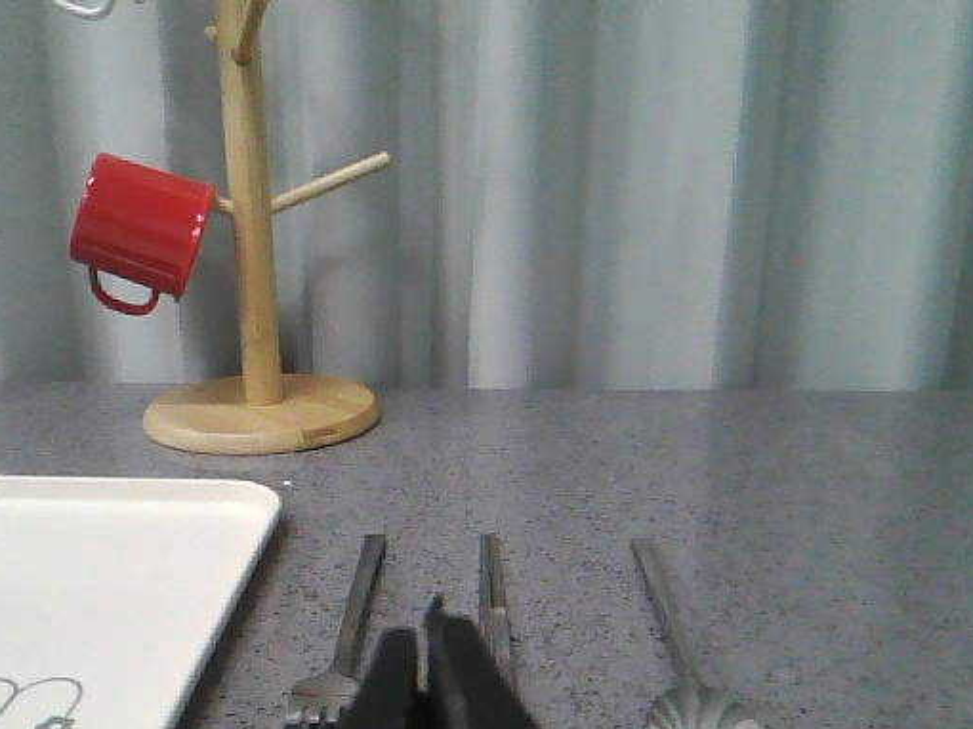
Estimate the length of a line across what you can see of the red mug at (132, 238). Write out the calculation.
Actual size ~ 6.8 cm
Opposite edges: (74, 220), (194, 257)
Apparent size = sqrt((194 - 74)**2 + (257 - 220)**2) = 126 px
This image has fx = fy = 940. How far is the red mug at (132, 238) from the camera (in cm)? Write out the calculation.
Distance from the camera = focal length * actual size / apparent size = 940 * 6.8 / 126 = 50.7 cm
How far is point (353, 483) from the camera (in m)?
0.505
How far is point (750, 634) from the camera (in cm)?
35.3
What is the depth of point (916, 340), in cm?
65.3
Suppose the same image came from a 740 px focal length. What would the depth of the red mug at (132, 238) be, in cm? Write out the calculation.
Distance from the camera = focal length * actual size / apparent size = 740 * 6.8 / 126 = 39.9 cm
